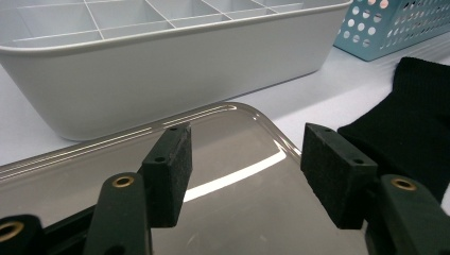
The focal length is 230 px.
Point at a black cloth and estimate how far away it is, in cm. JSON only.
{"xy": [400, 133], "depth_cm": 20.1}
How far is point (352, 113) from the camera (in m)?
0.23
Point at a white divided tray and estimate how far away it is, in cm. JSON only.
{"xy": [115, 64], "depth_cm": 14.5}
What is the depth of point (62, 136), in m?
0.17
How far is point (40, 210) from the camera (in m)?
0.14
